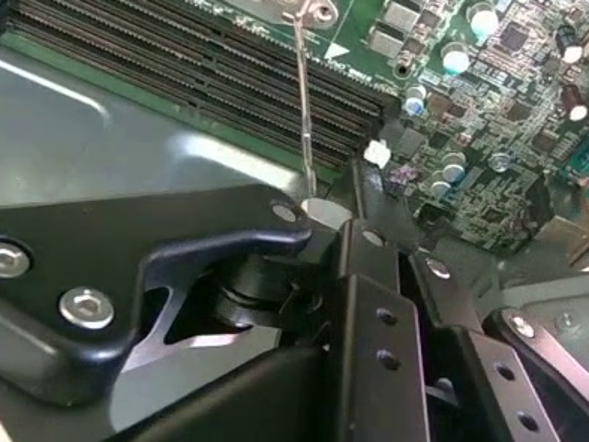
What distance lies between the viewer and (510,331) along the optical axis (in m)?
0.111

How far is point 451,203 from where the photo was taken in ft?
0.777

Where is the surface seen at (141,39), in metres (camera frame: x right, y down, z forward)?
(-0.053, -0.063, 0.209)

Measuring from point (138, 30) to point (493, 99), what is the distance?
0.409 feet

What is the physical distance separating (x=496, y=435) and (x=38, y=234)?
0.067m

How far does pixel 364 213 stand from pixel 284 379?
61mm

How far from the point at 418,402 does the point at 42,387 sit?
0.153 feet

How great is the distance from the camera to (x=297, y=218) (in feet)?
0.378

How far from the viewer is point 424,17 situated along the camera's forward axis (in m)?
0.188

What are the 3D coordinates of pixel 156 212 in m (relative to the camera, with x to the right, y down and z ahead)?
(-0.022, -0.001, 0.097)

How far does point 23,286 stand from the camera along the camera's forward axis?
72 millimetres

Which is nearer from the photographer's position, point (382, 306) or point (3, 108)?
point (382, 306)

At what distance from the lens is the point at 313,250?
0.117m

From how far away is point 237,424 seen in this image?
0.232 ft

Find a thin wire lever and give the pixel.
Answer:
(304, 104)

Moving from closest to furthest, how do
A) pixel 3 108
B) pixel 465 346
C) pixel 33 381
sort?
pixel 33 381
pixel 465 346
pixel 3 108

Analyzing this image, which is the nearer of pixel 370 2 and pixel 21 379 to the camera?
pixel 21 379

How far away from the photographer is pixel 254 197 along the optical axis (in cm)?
11.4
